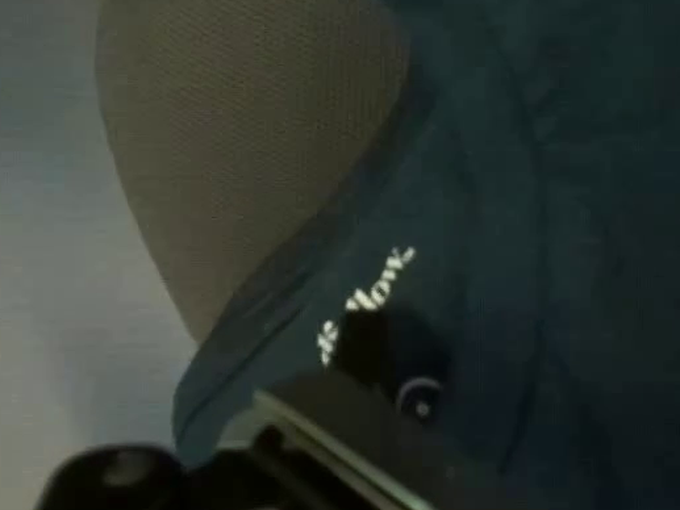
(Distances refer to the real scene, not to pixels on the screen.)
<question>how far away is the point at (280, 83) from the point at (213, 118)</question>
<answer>Around 2.3 cm.</answer>
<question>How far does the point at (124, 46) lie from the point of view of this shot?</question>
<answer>Around 25.1 cm.</answer>
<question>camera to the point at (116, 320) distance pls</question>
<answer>Around 56.8 cm.</answer>
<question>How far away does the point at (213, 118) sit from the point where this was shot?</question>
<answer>Around 24.1 cm.</answer>
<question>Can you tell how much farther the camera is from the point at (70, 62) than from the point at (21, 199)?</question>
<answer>Around 13.4 cm.</answer>
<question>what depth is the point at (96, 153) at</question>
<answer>Around 65.7 cm.</answer>
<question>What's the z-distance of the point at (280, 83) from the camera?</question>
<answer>Around 22.7 cm.</answer>
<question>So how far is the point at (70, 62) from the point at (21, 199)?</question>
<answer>Around 17.0 cm.</answer>
